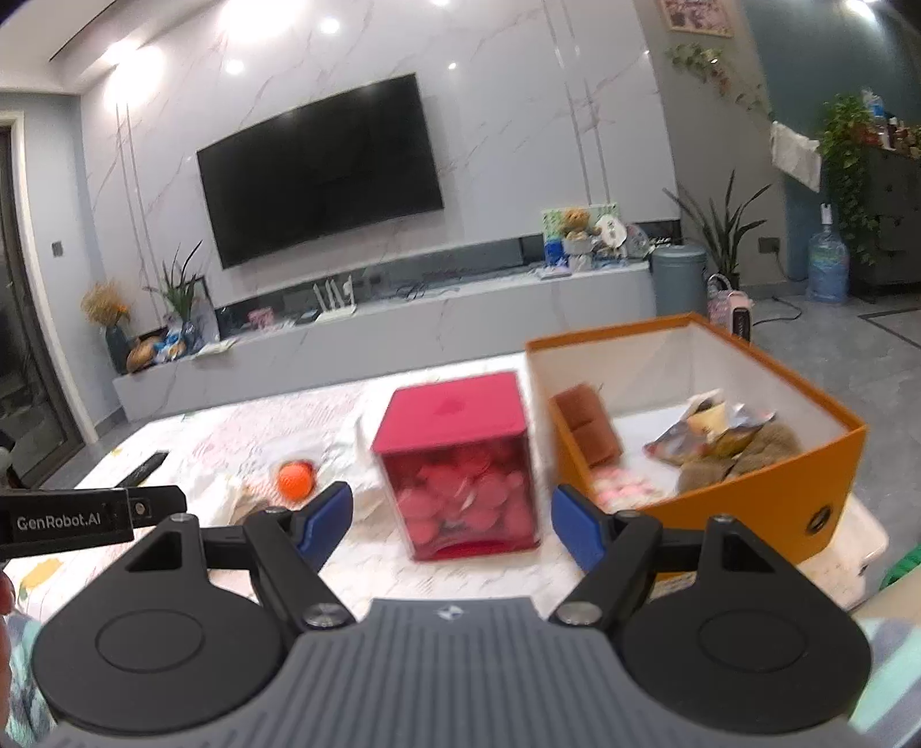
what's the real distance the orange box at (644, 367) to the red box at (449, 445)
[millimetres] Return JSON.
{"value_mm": 287}
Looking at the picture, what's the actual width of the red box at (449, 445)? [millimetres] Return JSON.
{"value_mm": 107}
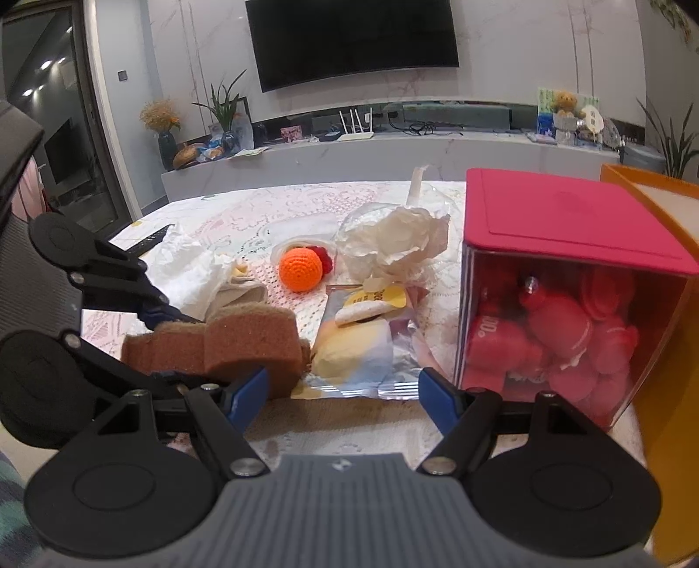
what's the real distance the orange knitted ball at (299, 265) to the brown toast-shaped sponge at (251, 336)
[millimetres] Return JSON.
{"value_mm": 138}
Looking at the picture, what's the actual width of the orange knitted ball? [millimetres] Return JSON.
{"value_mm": 41}
